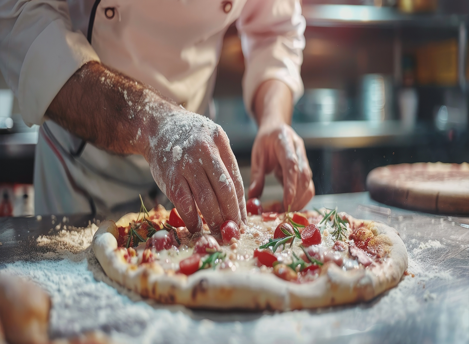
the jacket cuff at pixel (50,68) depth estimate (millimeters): 711
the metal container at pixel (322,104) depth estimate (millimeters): 1732
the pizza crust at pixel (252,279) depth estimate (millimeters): 540
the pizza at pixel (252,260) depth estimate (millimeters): 609
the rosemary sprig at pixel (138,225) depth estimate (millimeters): 705
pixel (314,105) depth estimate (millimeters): 1728
